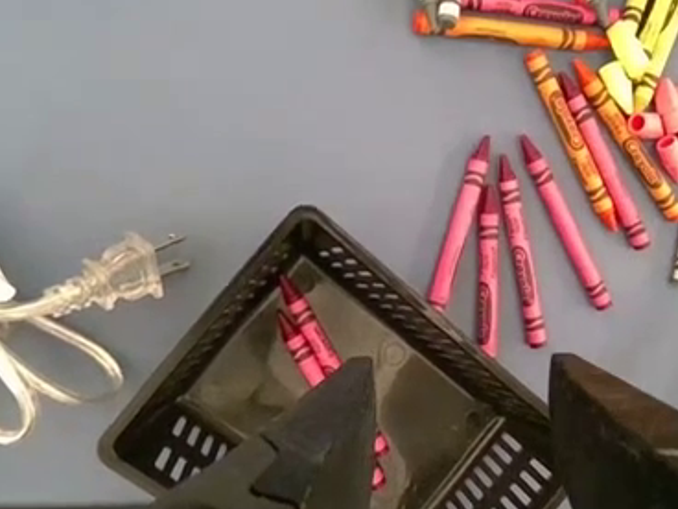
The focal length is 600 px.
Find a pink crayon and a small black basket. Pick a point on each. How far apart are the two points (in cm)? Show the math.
Pink crayon: pixel (592, 281), depth ≈ 28.5 cm
Small black basket: pixel (468, 497), depth ≈ 27.1 cm
Gap in the image plane ≈ 11.5 cm
Depth gap = 28.5 - 27.1 = 1.4 cm
Straight-line distance = √(gap in the image plane² + depth gap²) = √(11.5² + 1.4²) = 11.6 cm
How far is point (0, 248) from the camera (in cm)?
23.5
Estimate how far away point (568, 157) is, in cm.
28.2
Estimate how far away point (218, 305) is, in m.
0.204
